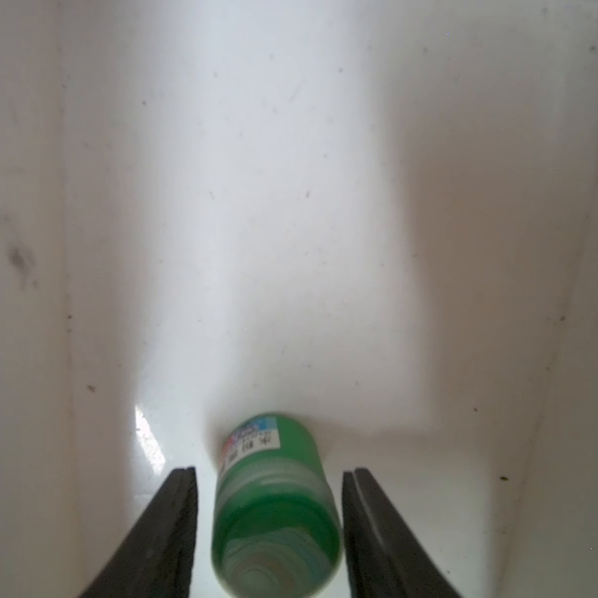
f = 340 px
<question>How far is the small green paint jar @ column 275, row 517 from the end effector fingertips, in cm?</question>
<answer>1.3 cm</answer>
